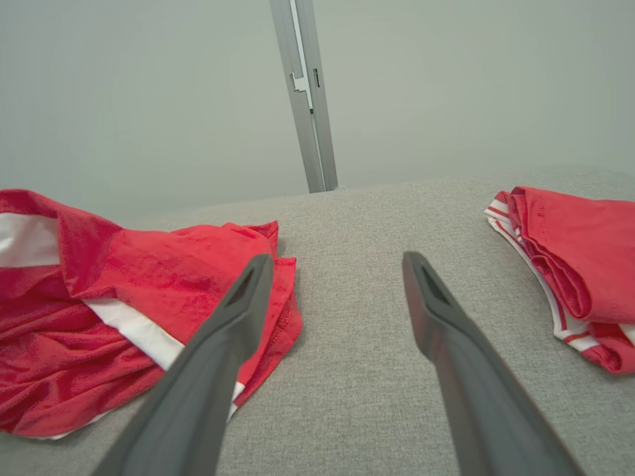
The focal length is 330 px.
1. Give me the range from the camera to point [506, 330]. Measure in mm.
~216 millimeters.
2. Give me the range from the camera to point [559, 147]. Measure in mm.
~632 millimeters.
3. Give me the range from the camera to point [381, 148]. Measure in mm.
~686 millimeters.
